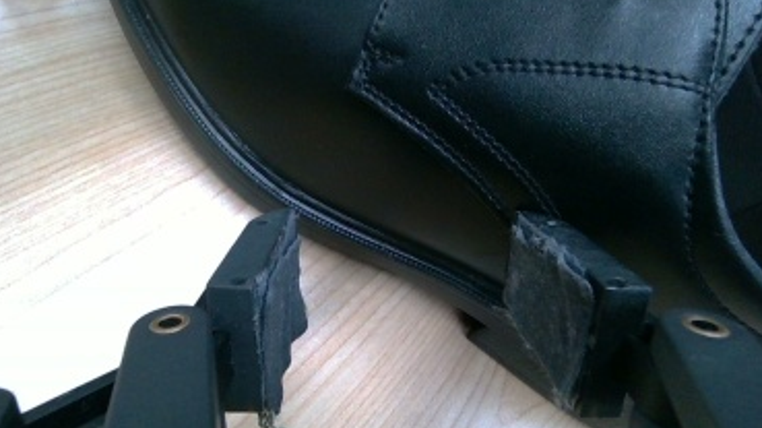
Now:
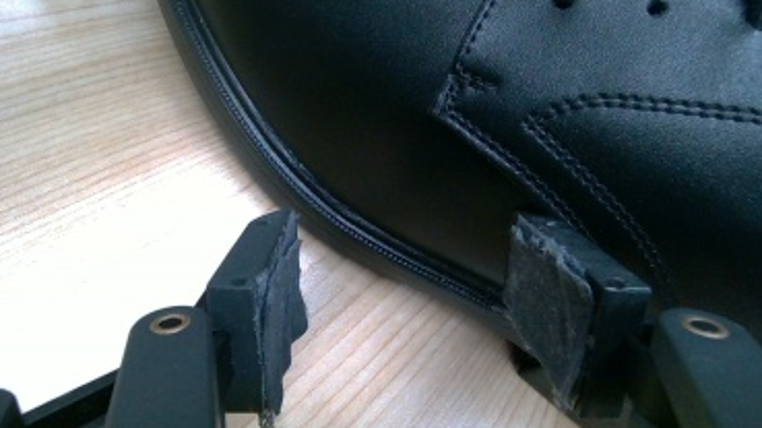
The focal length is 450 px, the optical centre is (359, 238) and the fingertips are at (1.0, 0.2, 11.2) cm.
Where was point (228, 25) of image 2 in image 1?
[171, 18]
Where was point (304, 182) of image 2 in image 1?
[250, 163]
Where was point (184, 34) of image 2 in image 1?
[133, 29]
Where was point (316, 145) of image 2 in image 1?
[256, 126]
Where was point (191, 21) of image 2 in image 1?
[139, 17]
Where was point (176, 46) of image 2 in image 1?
[129, 42]
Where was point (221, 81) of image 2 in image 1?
[169, 72]
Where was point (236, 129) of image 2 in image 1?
[185, 116]
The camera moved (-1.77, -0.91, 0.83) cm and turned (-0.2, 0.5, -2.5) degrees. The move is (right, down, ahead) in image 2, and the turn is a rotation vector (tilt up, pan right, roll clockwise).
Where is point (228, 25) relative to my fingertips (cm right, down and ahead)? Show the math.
In image 1: (171, 18)
Lens distortion: small
Corrected for the turn = (171, 18) rotated by (0.2, -0.5, 2.5) degrees = (176, 7)
Disparity in x = 176 - 228 = -52 px
Pixels from centre = 176 - 359 = -183 px
Depth = (focal length · move right - pixels from centre · move ahead) / disparity = (450 · (-1.77) - (-183) · 0.83) / (-52) = (-796.5 - (-151.89)) / (-52) = -644.61 / (-52) = 12.4 cm
Right of the camera = (x - centre x) · depth / focal length = (228 - 359) · 12.4 / 450 = -3.6 cm
Down from the camera = (y - centre y) · depth / focal length = (25 - 238) · 12.4 / 450 = -5.9 cm
Offset = (right, down, depth) - fingertips = (-3.6, -5.9, 12.4) - (1.0, 0.2, 11.2) = (-4.6, -6.1, 1.2) cm
Is that point where the fingertips would close? no
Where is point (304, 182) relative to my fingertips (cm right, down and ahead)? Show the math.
In image 1: (250, 163)
Lens distortion: small
Corrected for the turn = (250, 163) rotated by (0.2, -0.5, 2.5) degrees = (249, 156)
Disparity in x = 249 - 304 = -55 px
Pixels from centre = 249 - 359 = -110 px
Depth = (focal length · move right - pixels from centre · move ahead) / disparity = (450 · (-1.77) - (-110) · 0.83) / (-55) = (-796.5 - (-91.3)) / (-55) = -705.2 / (-55) = 12.8 cm
Right of the camera = (x - centre x) · depth / focal length = (304 - 359) · 12.8 / 450 = -1.6 cm
Down from the camera = (y - centre y) · depth / focal length = (182 - 238) · 12.8 / 450 = -1.6 cm
Offset = (right, down, depth) - fingertips = (-1.6, -1.6, 12.8) - (1.0, 0.2, 11.2) = (-2.6, -1.8, 1.6) cm
Is that point where the fingertips would close? no
